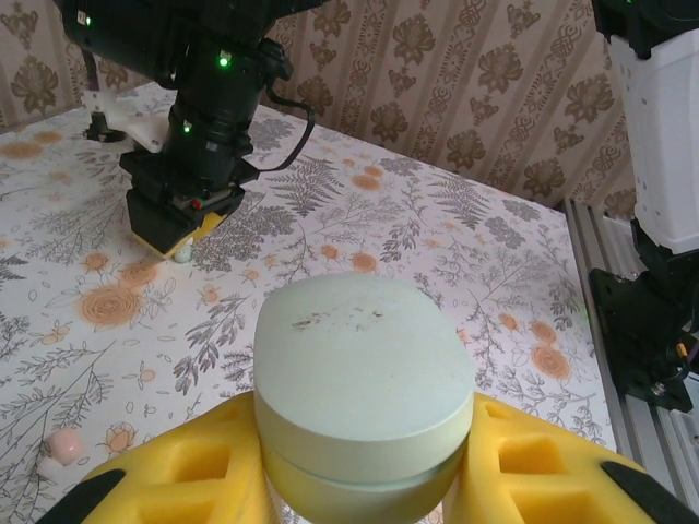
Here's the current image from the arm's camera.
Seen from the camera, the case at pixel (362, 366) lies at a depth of 2.8 inches.
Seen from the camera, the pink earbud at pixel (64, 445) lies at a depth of 9.7 inches.
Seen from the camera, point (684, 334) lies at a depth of 16.9 inches.
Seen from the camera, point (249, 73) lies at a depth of 11.5 inches.
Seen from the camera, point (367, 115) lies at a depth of 29.4 inches.
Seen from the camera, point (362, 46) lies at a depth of 27.1 inches.
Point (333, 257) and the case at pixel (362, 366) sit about 15.3 inches from each other.
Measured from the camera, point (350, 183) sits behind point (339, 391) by 20.5 inches.
